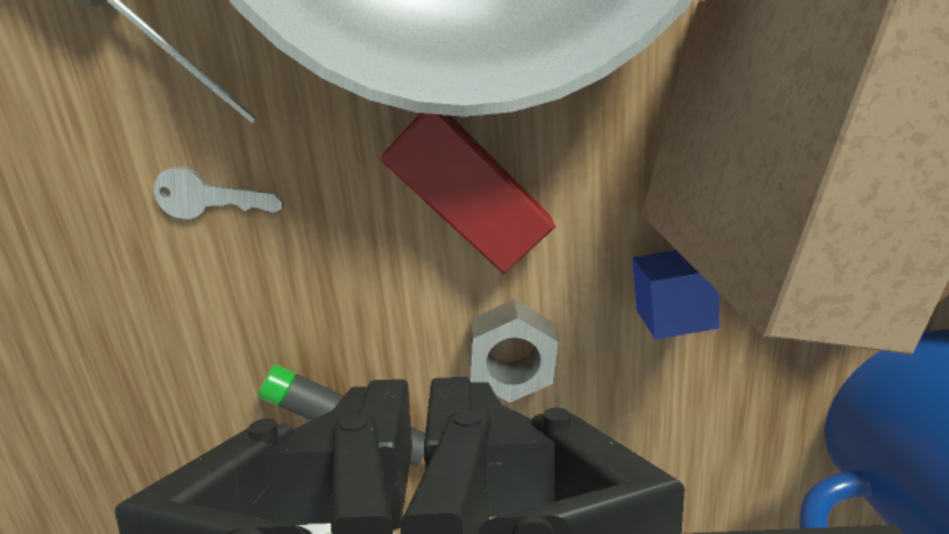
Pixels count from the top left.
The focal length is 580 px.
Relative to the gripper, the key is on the left.
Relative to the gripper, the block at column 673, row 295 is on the right.
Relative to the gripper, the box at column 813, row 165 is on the right.
